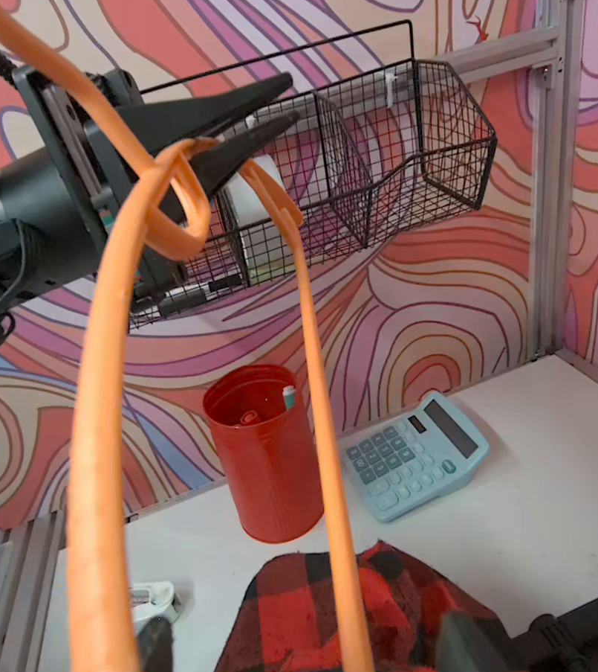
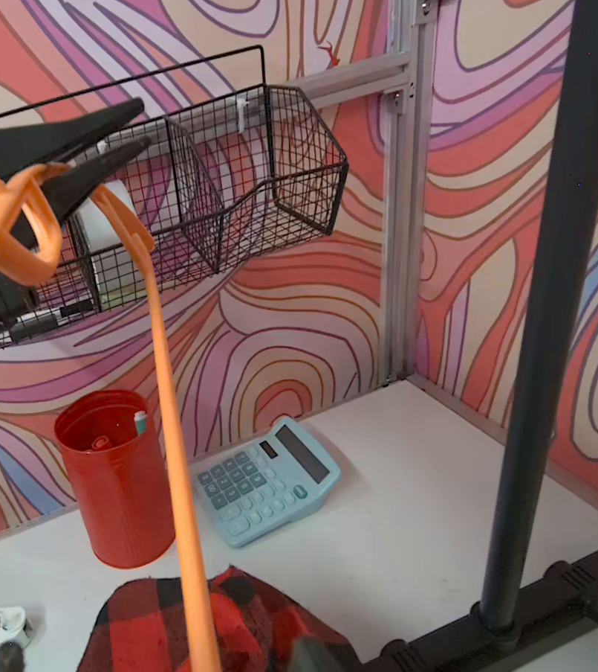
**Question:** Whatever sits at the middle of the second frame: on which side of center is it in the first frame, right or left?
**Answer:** right

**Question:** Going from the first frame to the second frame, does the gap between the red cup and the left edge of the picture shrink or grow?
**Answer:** shrink

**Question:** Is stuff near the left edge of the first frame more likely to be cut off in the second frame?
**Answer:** yes

